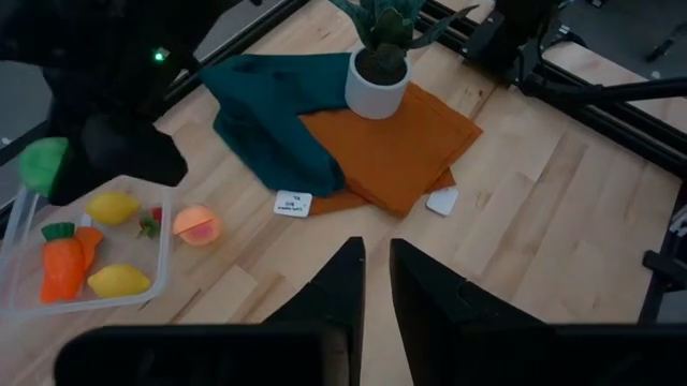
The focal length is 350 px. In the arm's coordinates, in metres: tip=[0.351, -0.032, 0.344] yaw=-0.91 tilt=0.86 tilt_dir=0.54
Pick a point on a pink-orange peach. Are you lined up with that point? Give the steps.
Pink-orange peach: pixel (198, 224)
Where the gripper would land if it went straight down: (313, 353)
Error right in the image: about -0.152 m
Error up in the image: about 0.141 m
Image right, in the arm's axes = (cos(yaw), sin(yaw)) = (cos(-0.91), sin(-0.91)) = (0.614, -0.790)
Image up, in the arm's axes = (-sin(yaw), cos(yaw)) = (0.790, 0.614)
Move = error right * image right + error up * image up = -0.152 * (0.614, -0.790) + 0.141 * (0.790, 0.614) = (0.018, 0.207) m
Goal = tip + move = (0.351, -0.032) + (0.018, 0.207) = (0.369, 0.175) m
Distance to move = sqrt(0.018^2 + 0.207^2) = 0.208 m
Lined up (within 0.02 m)? 0.208 >= 0.02, so no
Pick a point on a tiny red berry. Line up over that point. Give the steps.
Tiny red berry: pixel (150, 223)
Where the gripper would land if it went straight down: (313, 353)
Error right in the image: about -0.224 m
Error up in the image: about 0.155 m
Image right, in the arm's axes = (cos(yaw), sin(yaw)) = (cos(-0.91), sin(-0.91)) = (0.614, -0.790)
Image up, in the arm's axes = (-sin(yaw), cos(yaw)) = (0.790, 0.614)
Move = error right * image right + error up * image up = -0.224 * (0.614, -0.790) + 0.155 * (0.790, 0.614) = (-0.015, 0.272) m
Goal = tip + move = (0.351, -0.032) + (-0.015, 0.272) = (0.336, 0.240) m
Distance to move = sqrt((-0.015)^2 + 0.272^2) = 0.272 m
Lined up to begin with (within 0.02 m)? 0.272 >= 0.02, so no
